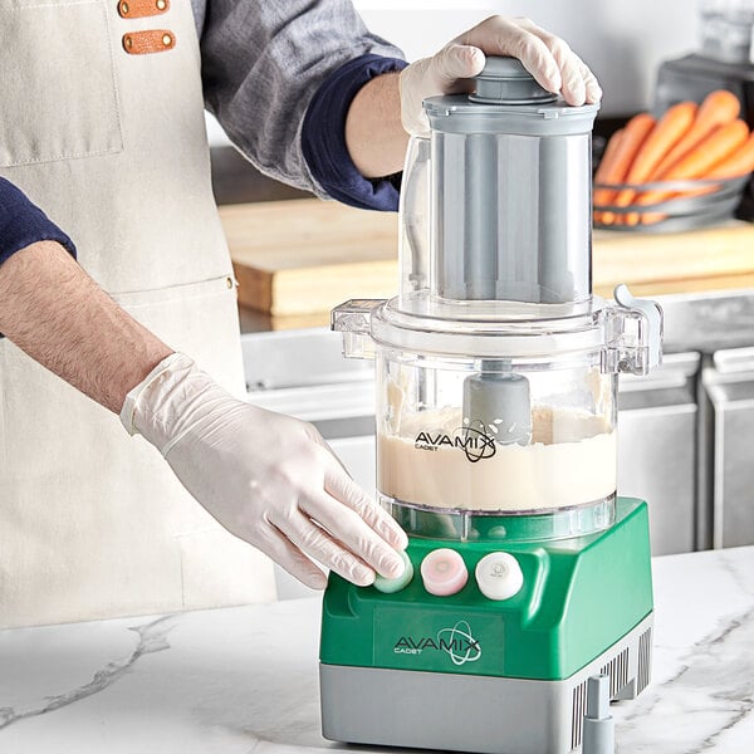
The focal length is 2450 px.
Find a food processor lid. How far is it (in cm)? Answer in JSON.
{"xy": [490, 327], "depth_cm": 170.3}
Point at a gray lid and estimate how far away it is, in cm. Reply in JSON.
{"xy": [508, 106], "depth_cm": 172.1}
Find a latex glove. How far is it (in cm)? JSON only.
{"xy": [264, 476], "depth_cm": 173.8}
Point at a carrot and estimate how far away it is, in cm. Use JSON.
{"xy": [657, 148], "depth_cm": 314.5}
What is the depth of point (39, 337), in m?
1.86
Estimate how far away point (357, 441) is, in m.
2.81
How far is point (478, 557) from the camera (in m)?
1.69
